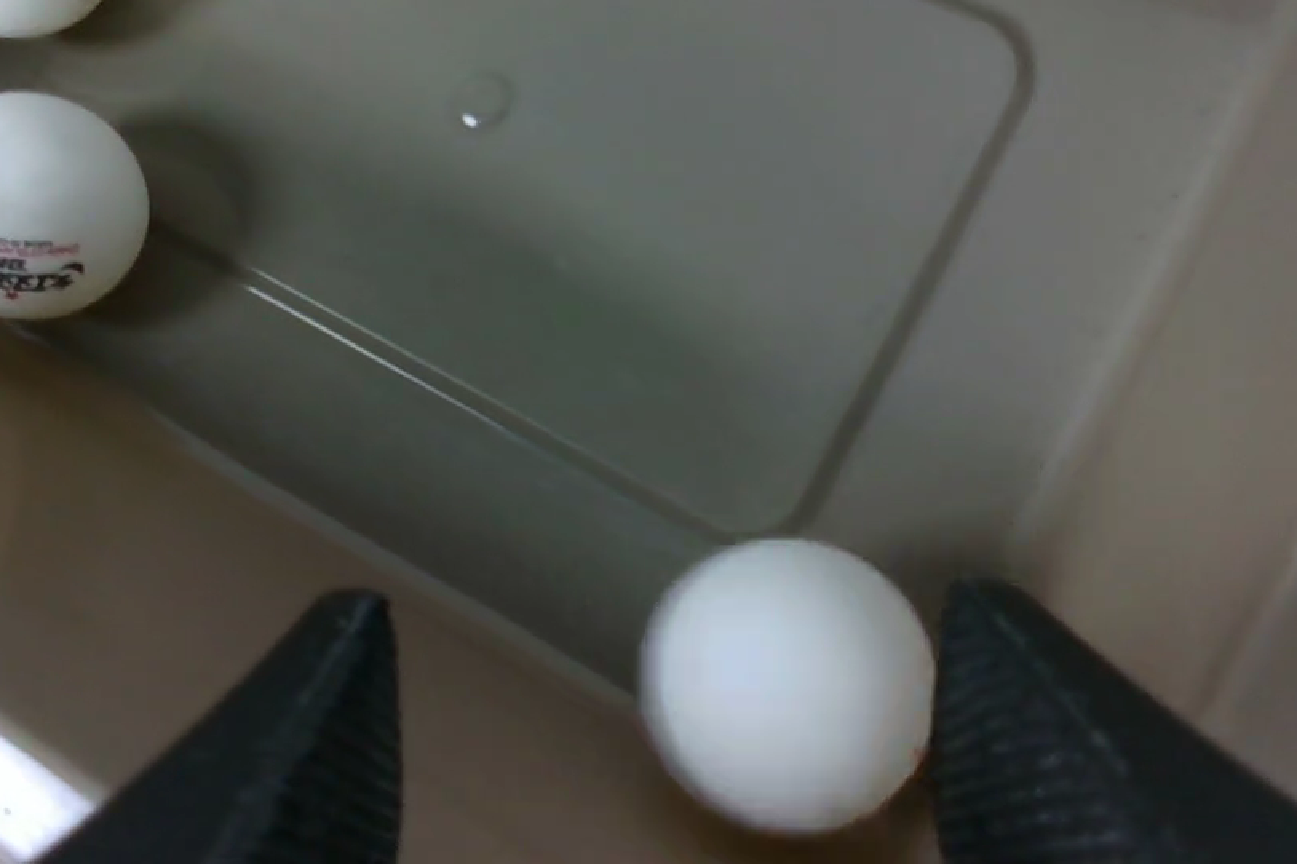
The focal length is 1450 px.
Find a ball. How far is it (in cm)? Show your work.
Pixel: (24, 195)
Edges: (25, 91), (25, 318)
Size in pixels = 318 − 91 = 227 px
Real size ≈ 3.8 cm
Depth = focal length × real size ÷ size in pixels = 1450 × 3.8 ÷ 227 = 24.3 cm
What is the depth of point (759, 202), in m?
0.247
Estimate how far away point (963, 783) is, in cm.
10.8
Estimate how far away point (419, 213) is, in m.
0.262
